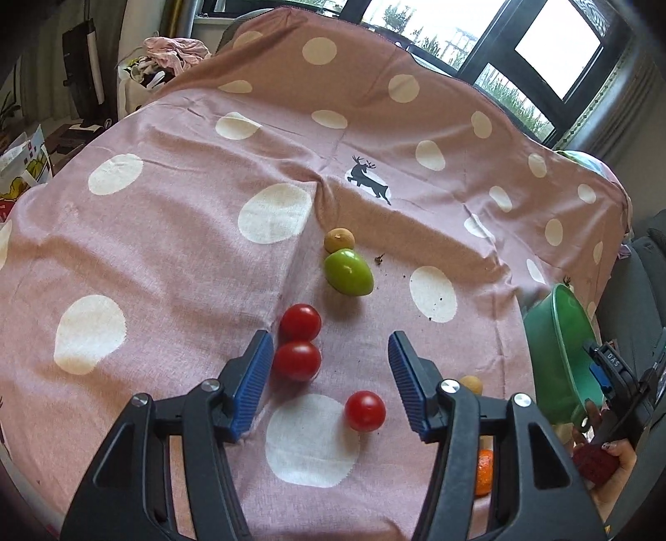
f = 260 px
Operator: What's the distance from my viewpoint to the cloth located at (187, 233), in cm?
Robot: roughly 18.7 cm
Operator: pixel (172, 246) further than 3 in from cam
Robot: yes
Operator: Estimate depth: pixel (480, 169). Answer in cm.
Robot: roughly 45.2 cm
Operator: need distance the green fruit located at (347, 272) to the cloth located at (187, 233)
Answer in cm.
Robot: roughly 13.8 cm
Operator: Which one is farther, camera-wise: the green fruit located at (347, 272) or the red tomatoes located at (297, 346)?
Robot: the green fruit
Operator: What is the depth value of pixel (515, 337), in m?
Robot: roughly 0.234 m
